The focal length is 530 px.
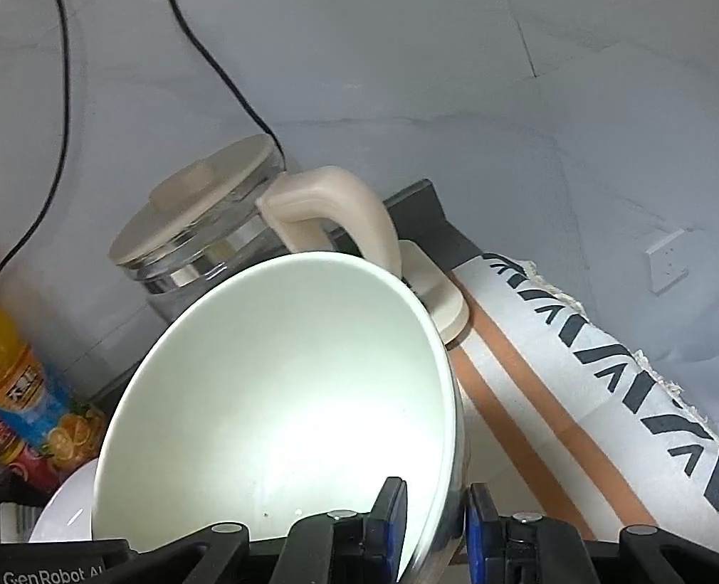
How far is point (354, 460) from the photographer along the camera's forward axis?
0.191 meters

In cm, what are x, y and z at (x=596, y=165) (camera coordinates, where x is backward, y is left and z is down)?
(-61.6, -29.5, -17.0)

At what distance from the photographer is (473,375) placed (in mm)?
380

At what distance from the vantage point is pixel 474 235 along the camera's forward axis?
0.612 metres

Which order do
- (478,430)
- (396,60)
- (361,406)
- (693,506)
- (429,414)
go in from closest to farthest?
(429,414) < (361,406) < (693,506) < (478,430) < (396,60)

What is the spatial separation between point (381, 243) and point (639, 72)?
47.6cm

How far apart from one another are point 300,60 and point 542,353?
343mm

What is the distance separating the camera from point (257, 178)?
344 millimetres

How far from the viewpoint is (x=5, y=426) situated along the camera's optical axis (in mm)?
473

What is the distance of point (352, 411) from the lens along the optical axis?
196 millimetres

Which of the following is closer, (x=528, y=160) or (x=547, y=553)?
(x=547, y=553)

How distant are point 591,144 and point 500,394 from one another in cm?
40.3

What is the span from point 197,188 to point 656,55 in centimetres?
57.7

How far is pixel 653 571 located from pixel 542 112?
0.584 m

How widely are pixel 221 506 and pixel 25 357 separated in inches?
14.70

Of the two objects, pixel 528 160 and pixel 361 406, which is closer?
pixel 361 406

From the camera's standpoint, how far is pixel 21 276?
473mm

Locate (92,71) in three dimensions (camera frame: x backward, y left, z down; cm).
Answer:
(-41.2, 24.8, -20.6)

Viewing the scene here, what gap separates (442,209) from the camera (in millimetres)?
585

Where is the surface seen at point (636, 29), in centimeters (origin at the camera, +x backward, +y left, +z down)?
(-53.6, -32.3, -34.1)

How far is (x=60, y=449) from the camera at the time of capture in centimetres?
46.7

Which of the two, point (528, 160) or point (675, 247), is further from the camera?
point (675, 247)

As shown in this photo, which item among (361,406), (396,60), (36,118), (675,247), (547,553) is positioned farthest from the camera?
(675,247)
